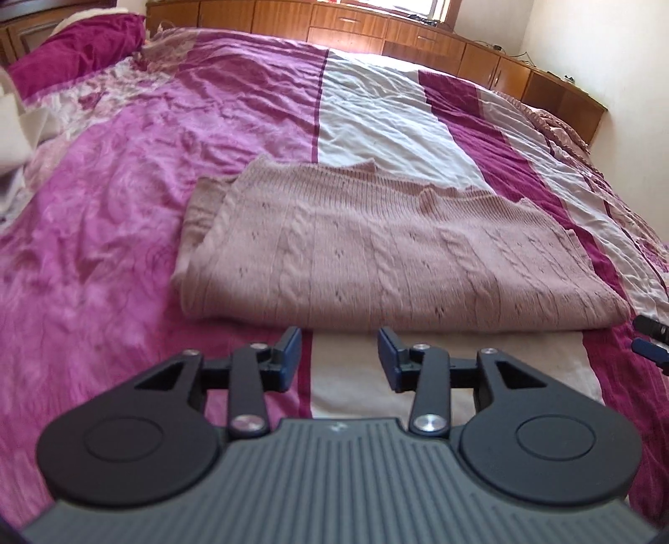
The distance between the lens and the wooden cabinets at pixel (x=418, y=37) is 179.5 cm.
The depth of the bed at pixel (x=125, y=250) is 24.2 cm.
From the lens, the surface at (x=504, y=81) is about 186.0 cm away.
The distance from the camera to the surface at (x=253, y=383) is 7.6 cm.
